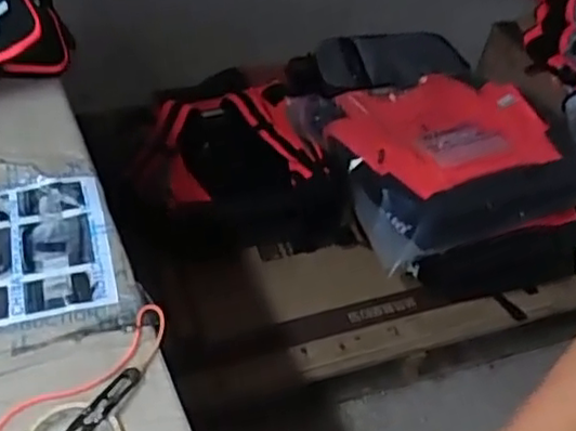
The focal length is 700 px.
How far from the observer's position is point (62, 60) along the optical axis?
3.397 feet

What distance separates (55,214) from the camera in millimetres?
827

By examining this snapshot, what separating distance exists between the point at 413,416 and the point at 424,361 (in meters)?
0.123

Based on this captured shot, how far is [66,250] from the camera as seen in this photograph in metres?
0.790

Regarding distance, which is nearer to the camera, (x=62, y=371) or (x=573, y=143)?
(x=62, y=371)

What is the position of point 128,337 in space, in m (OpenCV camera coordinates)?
(-0.165, 0.126, 0.719)

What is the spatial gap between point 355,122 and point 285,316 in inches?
19.11

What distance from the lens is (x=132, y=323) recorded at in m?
0.730

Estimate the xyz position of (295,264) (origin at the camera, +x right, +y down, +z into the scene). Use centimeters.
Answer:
(1.6, 11.3, 160.4)

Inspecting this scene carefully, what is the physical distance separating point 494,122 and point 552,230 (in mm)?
292

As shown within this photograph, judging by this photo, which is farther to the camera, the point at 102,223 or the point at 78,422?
the point at 102,223

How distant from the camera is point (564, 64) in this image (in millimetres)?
1793

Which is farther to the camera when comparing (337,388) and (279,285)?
(279,285)

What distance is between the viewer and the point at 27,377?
0.680 m

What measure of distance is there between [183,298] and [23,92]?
0.649 m

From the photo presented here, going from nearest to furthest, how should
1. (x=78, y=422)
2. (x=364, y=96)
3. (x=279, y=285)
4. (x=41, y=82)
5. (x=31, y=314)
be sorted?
1. (x=78, y=422)
2. (x=31, y=314)
3. (x=41, y=82)
4. (x=279, y=285)
5. (x=364, y=96)

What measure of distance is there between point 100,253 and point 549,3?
157.4cm

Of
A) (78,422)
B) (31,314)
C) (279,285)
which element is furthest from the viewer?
(279,285)

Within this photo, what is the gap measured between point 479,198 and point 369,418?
509 mm

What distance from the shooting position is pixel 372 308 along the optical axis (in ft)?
5.002

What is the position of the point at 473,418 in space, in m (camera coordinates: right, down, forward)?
(0.405, 0.444, 1.545)

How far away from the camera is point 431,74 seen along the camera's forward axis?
1861 mm

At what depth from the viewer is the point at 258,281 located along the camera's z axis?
158.1 cm
